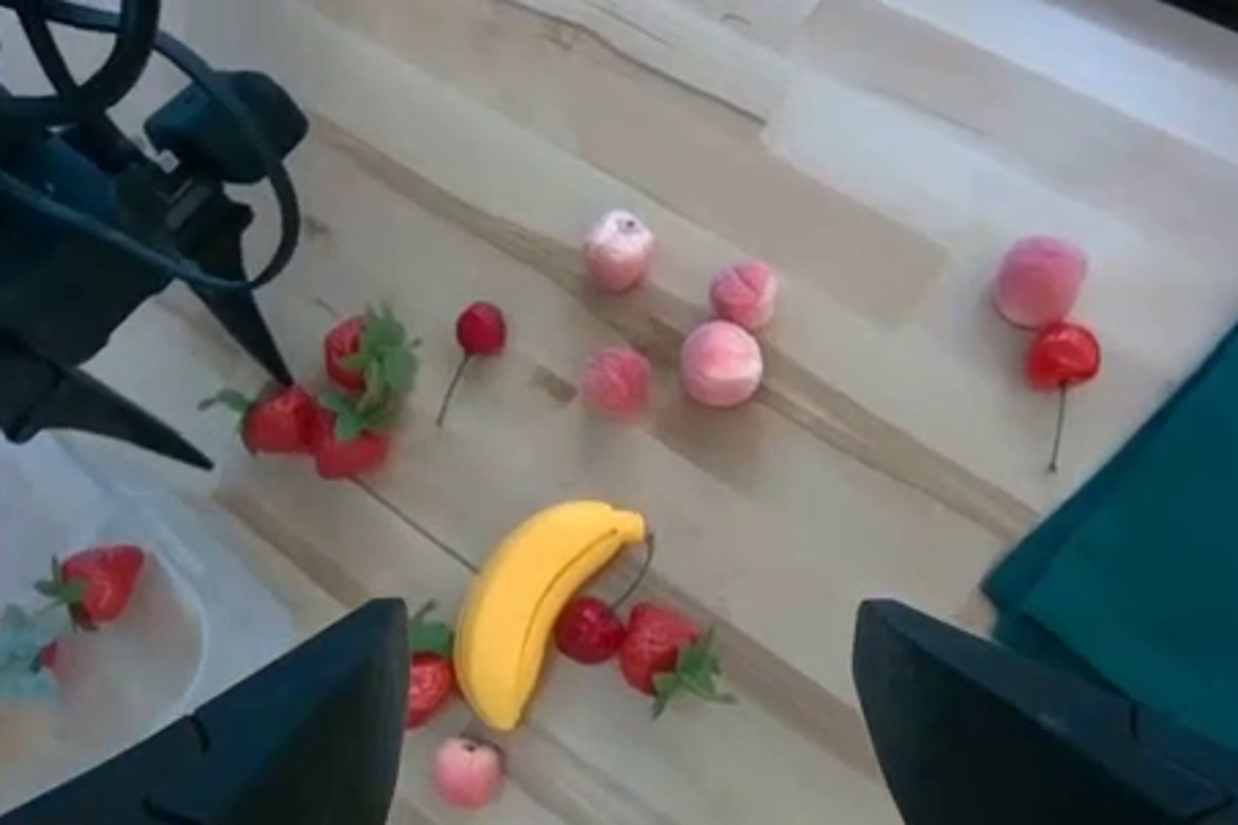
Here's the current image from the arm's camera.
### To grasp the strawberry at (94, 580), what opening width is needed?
It's about 0.04 meters across.

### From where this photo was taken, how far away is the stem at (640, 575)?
Estimated at 0.36 meters.

